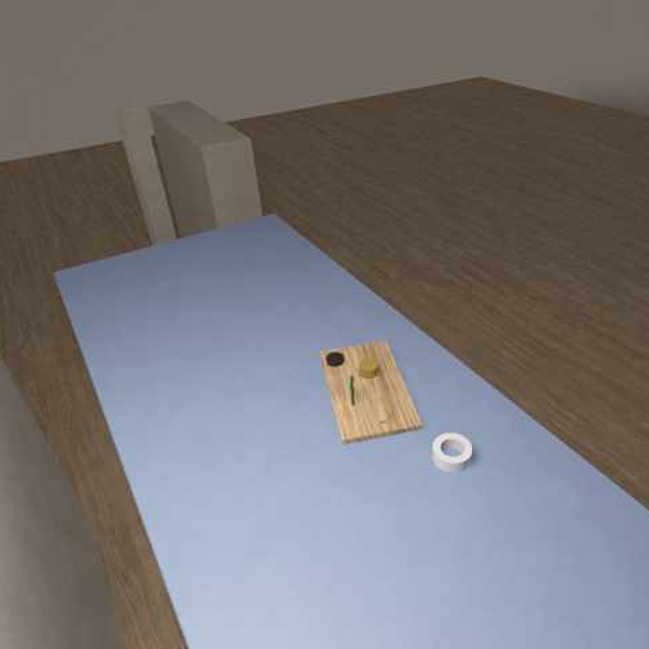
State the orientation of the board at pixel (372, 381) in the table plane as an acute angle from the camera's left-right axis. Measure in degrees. About 81°
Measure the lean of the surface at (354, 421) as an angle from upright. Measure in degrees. About 90°
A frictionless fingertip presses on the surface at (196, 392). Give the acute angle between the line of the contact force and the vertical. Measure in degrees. About 0°
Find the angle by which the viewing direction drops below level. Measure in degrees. About 35°
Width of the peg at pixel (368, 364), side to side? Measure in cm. About 3 centimeters
